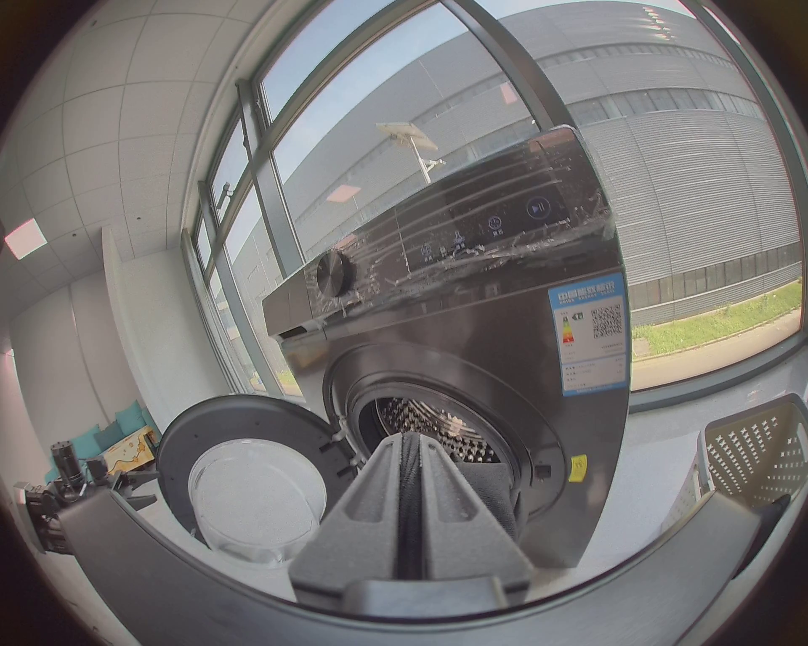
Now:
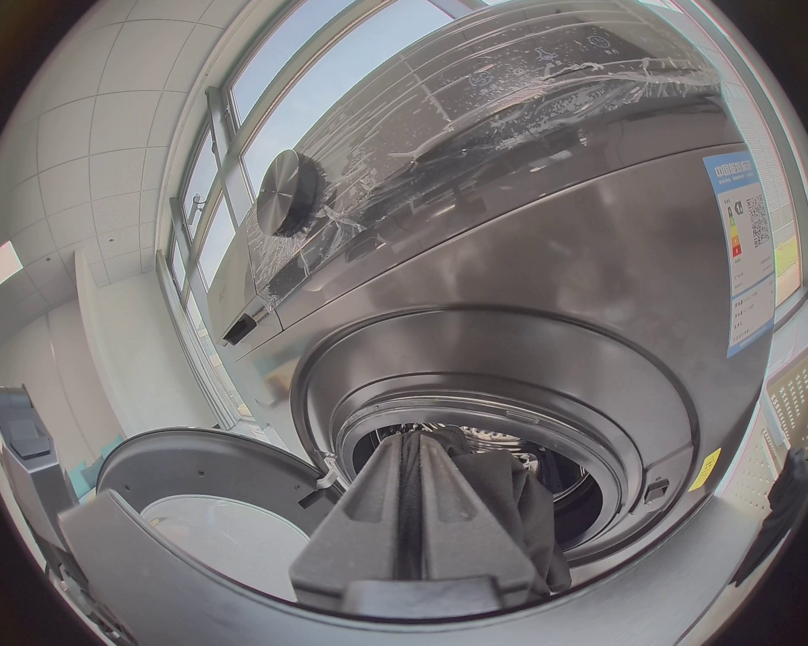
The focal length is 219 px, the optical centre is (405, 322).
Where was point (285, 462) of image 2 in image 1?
[314, 420]
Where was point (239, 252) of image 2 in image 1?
[297, 287]
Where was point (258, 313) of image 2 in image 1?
[311, 328]
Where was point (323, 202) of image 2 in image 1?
[355, 288]
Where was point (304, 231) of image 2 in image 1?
[344, 298]
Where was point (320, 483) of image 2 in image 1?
[334, 437]
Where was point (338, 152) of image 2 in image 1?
[362, 263]
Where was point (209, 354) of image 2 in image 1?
[227, 326]
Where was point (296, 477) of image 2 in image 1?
[320, 430]
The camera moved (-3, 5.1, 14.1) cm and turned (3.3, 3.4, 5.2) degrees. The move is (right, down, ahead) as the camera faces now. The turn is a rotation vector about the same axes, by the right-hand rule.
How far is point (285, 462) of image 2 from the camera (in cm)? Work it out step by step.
Same point in image 1: (314, 420)
Lens distortion: too large to triangulate
Estimated depth: about 23.8 cm
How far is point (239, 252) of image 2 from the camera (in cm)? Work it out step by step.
Same point in image 1: (297, 287)
Lens distortion: too large to triangulate
Estimated depth: about 18.4 cm
